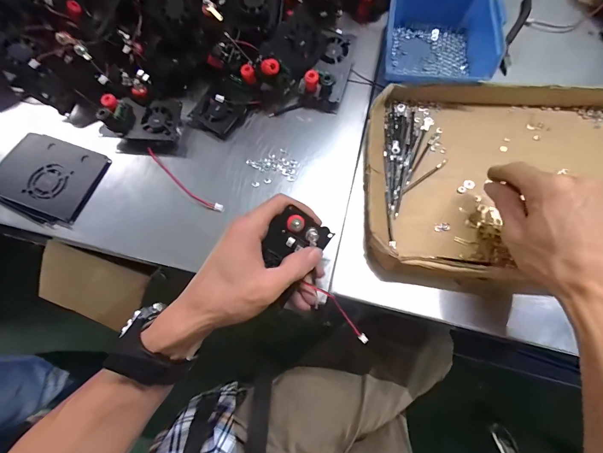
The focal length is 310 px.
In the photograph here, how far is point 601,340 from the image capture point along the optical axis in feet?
0.688

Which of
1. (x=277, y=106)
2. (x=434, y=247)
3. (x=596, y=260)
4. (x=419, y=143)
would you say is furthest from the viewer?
(x=277, y=106)

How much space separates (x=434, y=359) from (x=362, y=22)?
47.3 cm

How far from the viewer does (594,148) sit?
0.360 meters

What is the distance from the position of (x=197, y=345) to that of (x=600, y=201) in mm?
341

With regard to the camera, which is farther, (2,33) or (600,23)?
(600,23)

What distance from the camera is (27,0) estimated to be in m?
0.361

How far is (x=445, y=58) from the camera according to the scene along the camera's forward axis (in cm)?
41.1

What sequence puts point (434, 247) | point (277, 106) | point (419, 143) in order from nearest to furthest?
point (434, 247), point (419, 143), point (277, 106)

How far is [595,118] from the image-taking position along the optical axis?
1.229 feet

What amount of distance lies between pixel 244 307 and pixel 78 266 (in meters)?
0.859

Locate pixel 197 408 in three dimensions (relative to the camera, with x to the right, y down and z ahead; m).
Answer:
(-0.150, 0.262, 0.448)

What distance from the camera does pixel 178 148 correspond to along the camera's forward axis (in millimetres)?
381

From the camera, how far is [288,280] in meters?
0.264

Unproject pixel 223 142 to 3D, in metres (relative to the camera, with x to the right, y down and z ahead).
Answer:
(-0.094, -0.101, 0.377)

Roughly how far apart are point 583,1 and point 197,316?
64.8 cm

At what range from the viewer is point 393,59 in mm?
411

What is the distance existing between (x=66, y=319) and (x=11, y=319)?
17.6 cm

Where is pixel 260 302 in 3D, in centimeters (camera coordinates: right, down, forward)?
(-3.3, 6.2, 25.6)

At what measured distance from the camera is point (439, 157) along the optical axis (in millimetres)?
362

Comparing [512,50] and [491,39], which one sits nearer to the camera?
[491,39]

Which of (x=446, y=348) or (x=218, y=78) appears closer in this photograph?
(x=218, y=78)

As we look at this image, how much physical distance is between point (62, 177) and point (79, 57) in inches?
5.40
